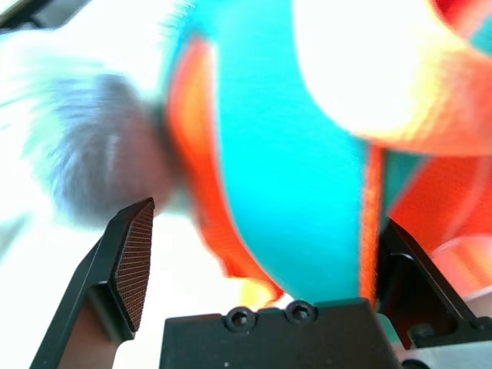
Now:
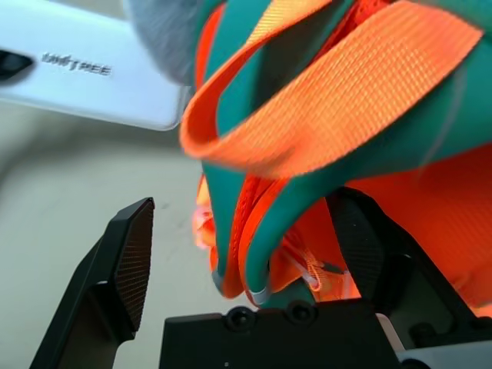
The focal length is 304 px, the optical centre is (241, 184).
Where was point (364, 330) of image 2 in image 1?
on the gripper
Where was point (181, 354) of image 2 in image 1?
on the gripper
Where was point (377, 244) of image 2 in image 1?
on the gripper
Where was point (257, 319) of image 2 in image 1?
on the gripper
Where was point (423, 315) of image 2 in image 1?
on the gripper
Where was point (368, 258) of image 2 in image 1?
on the gripper
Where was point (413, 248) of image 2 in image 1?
on the gripper
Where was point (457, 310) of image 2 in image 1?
on the gripper
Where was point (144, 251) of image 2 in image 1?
on the gripper
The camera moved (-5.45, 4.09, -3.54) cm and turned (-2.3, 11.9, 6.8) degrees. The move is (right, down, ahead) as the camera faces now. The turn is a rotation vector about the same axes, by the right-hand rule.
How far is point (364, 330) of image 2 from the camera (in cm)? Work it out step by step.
Same point in image 1: it moves with the camera, so can't triangulate
Depth by eye ~ 6.3 cm
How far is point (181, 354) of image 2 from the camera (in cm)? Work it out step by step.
Same point in image 1: it moves with the camera, so can't triangulate
Depth by eye ~ 6.1 cm
